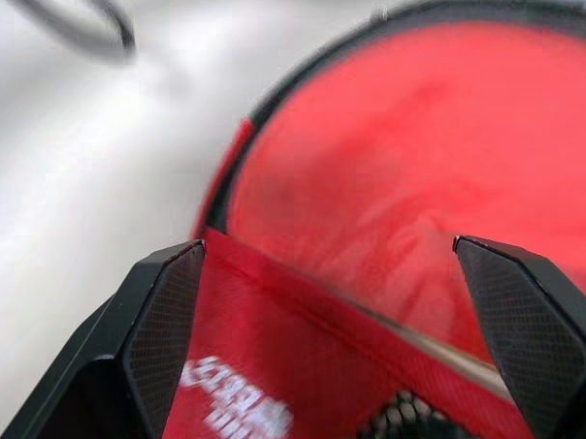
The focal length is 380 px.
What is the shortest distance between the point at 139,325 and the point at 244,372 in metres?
0.07

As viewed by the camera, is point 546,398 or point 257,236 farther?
point 257,236

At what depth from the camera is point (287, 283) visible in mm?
137

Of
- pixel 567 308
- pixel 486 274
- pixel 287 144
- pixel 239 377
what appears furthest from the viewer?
pixel 287 144

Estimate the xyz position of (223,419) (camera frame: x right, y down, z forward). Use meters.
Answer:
(-0.022, 0.064, 0.121)

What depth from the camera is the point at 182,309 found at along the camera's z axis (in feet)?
0.28

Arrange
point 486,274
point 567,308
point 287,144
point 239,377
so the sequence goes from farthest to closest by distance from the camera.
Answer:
point 287,144 > point 239,377 > point 486,274 > point 567,308

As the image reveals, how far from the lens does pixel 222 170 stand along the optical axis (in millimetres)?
187

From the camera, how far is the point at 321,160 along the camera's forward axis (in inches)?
6.59

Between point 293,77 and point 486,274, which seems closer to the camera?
point 486,274

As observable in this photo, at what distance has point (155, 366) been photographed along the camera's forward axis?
69 millimetres

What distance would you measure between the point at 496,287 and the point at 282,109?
0.13m

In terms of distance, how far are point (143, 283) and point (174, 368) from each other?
0.064ft

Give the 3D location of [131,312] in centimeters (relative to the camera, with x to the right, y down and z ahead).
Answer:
(-2.8, 1.6, 6.6)

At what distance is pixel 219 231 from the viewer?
16.4 cm

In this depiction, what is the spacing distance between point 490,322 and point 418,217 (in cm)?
6.1

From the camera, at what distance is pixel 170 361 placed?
75mm

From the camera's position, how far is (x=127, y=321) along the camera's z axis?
0.210ft

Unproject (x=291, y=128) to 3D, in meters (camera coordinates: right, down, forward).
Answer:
(-0.001, -0.042, 0.178)

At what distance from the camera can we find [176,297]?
81mm

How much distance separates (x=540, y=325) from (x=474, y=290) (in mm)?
27

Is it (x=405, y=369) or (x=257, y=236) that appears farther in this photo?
(x=257, y=236)

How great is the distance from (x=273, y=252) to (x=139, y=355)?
93mm
